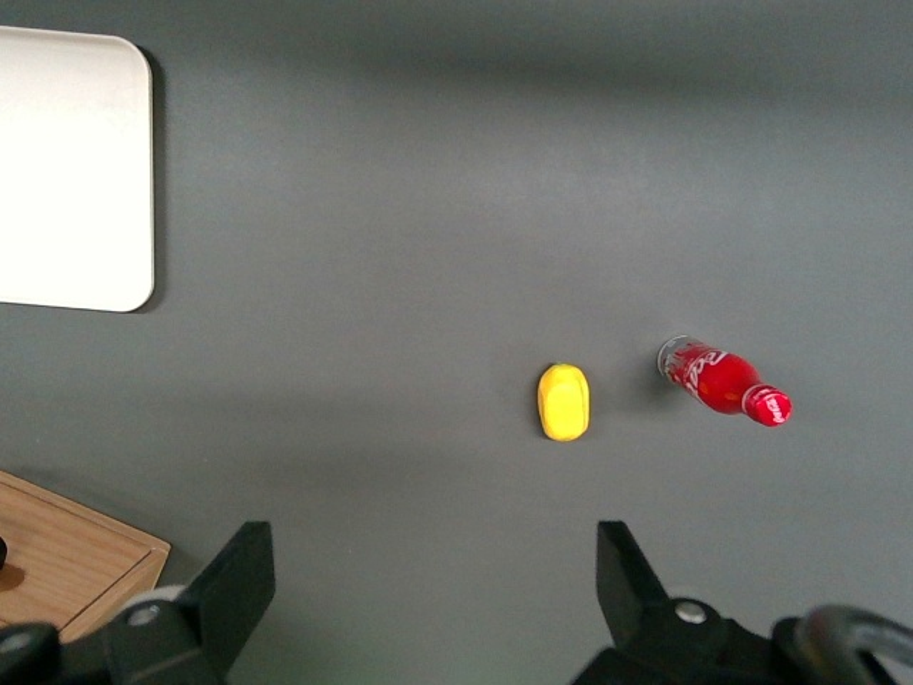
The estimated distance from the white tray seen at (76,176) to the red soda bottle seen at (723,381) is 0.64 metres.
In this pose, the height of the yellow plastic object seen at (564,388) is 0.04 metres.
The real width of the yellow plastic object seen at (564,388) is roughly 0.05 metres.
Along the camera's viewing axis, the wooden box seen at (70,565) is 0.52 metres out.
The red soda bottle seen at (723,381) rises 0.18 metres from the table.
